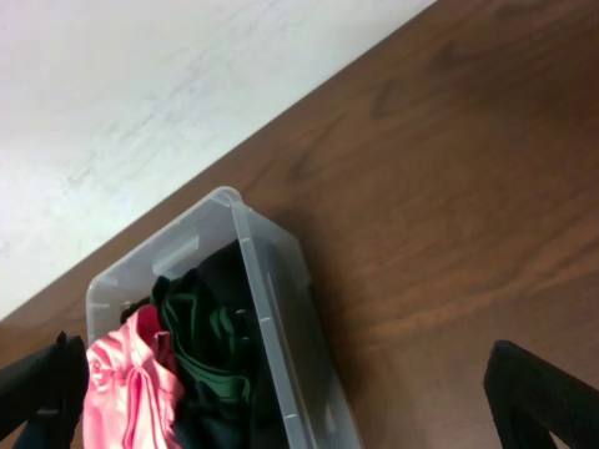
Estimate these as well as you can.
**Need to align with the pink garment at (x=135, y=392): what's my horizontal and vertical correction? [inches] Positive means right and up.**
(-5.7, -9.3)

**Which direction and how far sideways to align the fingertips with the container at (x=219, y=222)? [inches] Positive means right.**
-3.0

**How far in the gripper's pointing direction does the container at (x=219, y=222) lie beyond the fingertips? [inches]**
13.0

**Range to the pink garment? [inches]**
15.1

